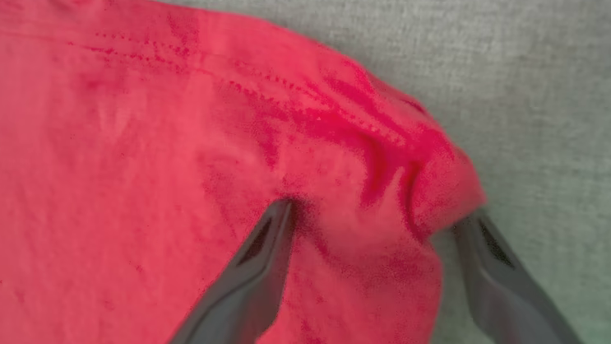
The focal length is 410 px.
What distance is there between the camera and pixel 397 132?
0.100 meters

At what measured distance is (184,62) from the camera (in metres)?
0.132

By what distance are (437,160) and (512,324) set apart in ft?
0.133

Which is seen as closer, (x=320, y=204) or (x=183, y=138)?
(x=320, y=204)

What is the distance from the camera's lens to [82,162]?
14.7 cm

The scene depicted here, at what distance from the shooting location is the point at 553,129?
9.1cm

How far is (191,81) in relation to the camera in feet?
0.427

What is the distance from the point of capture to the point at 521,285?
7.1cm

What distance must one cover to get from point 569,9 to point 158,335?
150mm

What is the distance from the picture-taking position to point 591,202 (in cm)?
8.6

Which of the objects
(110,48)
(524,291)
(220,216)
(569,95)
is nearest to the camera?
(524,291)

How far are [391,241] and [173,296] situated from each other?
0.235ft

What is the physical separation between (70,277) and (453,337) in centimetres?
12.8

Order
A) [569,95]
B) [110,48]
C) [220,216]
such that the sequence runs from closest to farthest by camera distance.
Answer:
[569,95], [220,216], [110,48]

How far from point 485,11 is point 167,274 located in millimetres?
120

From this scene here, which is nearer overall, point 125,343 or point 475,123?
point 475,123

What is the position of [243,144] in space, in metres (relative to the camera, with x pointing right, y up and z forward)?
(-0.017, 0.008, 0.117)

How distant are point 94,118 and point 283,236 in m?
0.089

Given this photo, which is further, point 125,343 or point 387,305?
point 125,343

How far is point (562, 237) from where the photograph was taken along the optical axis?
88 mm

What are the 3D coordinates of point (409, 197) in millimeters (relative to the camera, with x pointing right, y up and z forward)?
(26, -6, 98)

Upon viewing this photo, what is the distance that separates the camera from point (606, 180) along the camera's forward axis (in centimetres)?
8.5

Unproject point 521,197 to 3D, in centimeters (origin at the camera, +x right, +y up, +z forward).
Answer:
(5.3, -0.6, 9.2)
